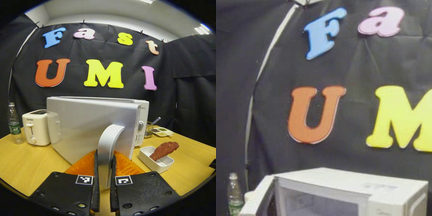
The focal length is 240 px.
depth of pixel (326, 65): 119.1 cm
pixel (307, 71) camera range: 123.8 cm
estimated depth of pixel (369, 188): 54.8 cm
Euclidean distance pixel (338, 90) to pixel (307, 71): 24.8 cm
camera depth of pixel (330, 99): 112.2 cm
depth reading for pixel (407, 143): 89.5 cm
